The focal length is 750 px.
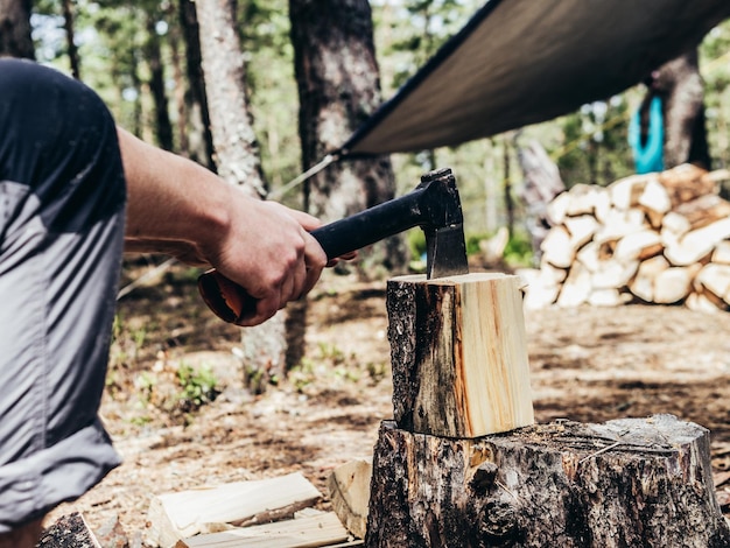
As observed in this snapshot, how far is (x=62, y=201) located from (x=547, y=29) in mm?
3749

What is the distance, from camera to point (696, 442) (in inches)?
67.9

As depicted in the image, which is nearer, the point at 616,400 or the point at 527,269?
the point at 616,400

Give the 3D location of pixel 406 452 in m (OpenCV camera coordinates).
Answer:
(0.10, 0.44, 1.84)

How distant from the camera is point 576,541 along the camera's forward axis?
1665 millimetres

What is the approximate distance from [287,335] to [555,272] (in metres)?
2.91

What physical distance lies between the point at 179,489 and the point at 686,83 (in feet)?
22.5

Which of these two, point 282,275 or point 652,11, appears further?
point 652,11

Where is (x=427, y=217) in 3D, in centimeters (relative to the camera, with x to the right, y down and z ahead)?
(14, -12, 165)

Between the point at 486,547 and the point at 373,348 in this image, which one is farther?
the point at 373,348

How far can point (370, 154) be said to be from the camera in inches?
192

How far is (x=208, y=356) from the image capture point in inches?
192

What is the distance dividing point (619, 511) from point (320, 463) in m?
1.56

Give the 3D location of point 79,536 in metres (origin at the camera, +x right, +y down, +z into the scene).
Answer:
(-0.71, 0.66, 1.87)

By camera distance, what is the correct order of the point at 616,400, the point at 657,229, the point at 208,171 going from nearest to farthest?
the point at 208,171 < the point at 616,400 < the point at 657,229

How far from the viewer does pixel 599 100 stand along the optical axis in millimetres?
5246

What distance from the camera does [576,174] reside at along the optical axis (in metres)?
20.9

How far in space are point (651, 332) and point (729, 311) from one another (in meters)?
0.91

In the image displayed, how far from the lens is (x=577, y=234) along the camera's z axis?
22.6 ft

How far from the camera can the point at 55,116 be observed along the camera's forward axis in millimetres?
795

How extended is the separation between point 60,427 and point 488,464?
1.17 metres

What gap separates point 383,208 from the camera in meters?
1.54

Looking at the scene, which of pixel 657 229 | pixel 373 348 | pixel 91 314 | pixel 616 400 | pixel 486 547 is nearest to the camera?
pixel 91 314
